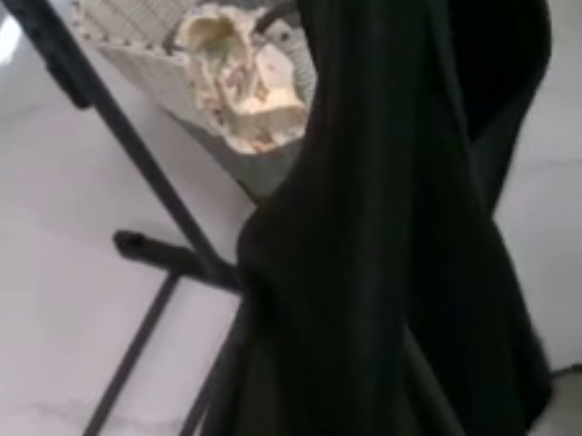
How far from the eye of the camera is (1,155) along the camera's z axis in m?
1.545

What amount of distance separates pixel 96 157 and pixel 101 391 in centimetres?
45.3

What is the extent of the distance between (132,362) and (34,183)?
438mm

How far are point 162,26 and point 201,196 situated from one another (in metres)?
0.324

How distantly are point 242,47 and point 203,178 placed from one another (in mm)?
580

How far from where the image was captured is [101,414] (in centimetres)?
119.7

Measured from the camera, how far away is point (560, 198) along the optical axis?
3.986 feet

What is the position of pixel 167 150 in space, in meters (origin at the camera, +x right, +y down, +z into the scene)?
(-0.212, -0.113, 1.444)

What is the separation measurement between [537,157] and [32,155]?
0.876m

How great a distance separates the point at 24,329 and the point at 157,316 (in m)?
0.237

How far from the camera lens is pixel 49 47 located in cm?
84.8

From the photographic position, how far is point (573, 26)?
136.8 cm

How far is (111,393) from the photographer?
3.978 feet

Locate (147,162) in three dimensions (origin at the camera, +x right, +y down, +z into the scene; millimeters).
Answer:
(-174, -65, 1014)

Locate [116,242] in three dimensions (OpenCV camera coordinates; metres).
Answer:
(-0.281, 0.041, 1.334)

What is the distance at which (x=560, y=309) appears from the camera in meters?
1.129

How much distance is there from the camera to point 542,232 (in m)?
1.194

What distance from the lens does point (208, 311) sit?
1253 millimetres
